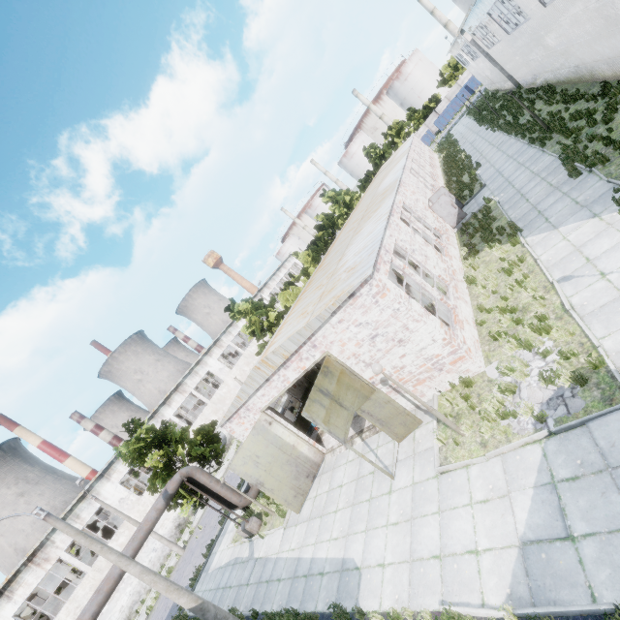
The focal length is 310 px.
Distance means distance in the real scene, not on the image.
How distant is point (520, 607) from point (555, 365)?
520cm

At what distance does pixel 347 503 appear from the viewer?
38.4ft

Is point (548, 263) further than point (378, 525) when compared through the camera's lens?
Yes

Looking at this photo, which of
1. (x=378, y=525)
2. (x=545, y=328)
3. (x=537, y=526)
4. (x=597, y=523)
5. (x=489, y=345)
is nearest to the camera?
(x=597, y=523)

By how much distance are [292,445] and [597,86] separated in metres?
24.4

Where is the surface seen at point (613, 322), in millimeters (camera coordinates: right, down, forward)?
(7340, 293, 7492)

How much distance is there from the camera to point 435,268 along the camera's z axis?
13.5 m

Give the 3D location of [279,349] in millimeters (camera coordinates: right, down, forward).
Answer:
(-1184, 1523, 12031)

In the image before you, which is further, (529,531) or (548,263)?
(548,263)

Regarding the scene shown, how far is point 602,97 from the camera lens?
48.9 ft

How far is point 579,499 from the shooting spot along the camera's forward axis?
585cm

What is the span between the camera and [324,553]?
11.0 meters

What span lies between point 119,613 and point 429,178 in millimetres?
45427

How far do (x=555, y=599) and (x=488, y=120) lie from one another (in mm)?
40313

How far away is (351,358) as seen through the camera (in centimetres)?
1154

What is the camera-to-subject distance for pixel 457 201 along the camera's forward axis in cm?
2195

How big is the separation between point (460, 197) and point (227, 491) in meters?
25.2

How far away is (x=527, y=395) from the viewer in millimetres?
7949

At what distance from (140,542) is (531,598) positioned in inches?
596

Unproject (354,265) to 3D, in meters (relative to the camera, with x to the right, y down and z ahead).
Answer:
(1.66, -1.66, 11.69)

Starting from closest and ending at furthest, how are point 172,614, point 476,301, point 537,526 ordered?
point 537,526 → point 476,301 → point 172,614

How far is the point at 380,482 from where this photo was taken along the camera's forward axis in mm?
10883
